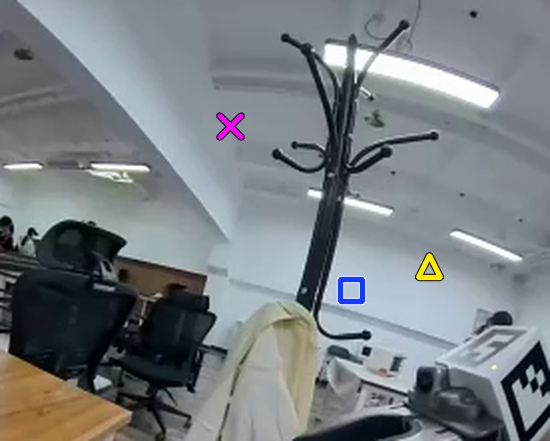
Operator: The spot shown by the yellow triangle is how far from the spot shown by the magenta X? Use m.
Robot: approx. 3.92 m
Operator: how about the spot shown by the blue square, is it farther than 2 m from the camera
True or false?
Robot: true
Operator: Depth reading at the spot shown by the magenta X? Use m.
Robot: approx. 4.34 m
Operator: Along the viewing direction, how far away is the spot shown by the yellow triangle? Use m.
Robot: approx. 5.32 m
